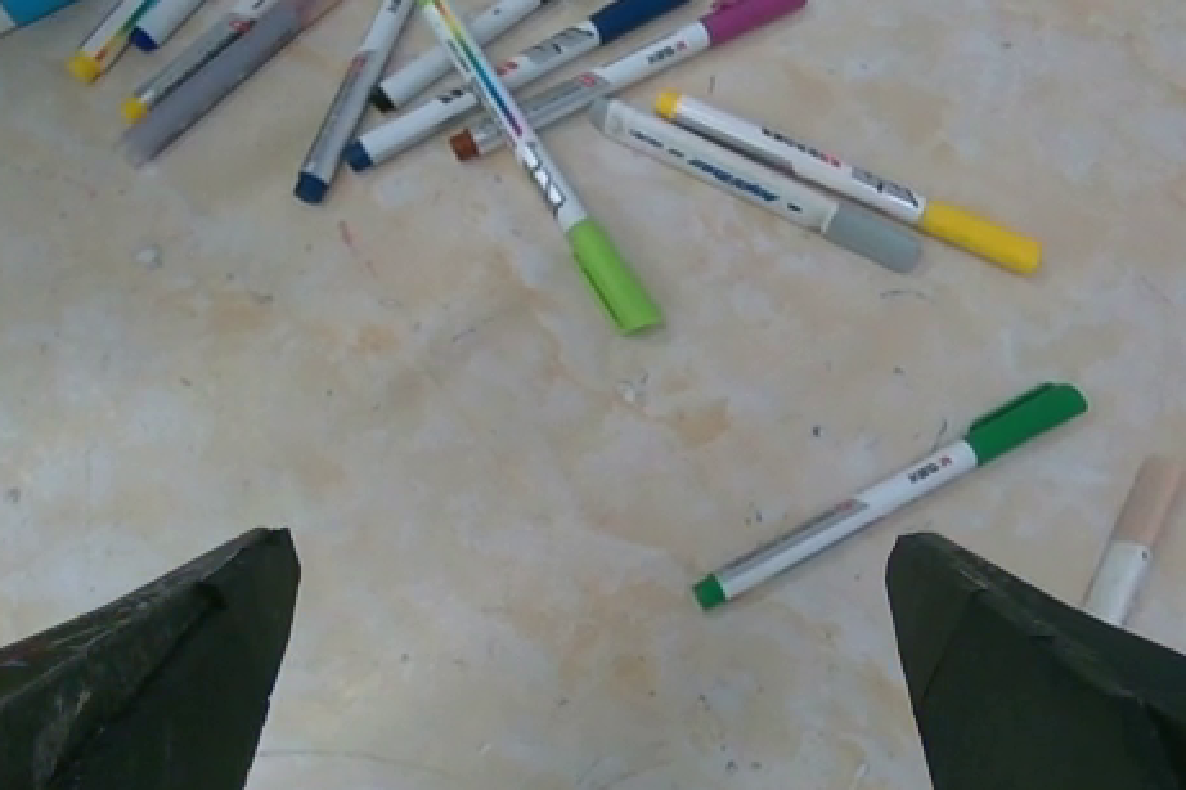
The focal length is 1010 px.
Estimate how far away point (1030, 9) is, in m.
0.37
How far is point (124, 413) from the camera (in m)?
0.33
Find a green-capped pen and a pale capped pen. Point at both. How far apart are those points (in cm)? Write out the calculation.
Green-capped pen: at (888, 492), depth ≈ 31.7 cm
Pale capped pen: at (1130, 536), depth ≈ 32.1 cm
Difference in the image plane ≈ 8.0 cm
Depth difference = 32.1 − 31.7 = 0.4 cm
Distance = √(difference in the image plane² + depth difference²) = √(8.0² + 0.4²) = 8.0 cm
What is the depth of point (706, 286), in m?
0.34
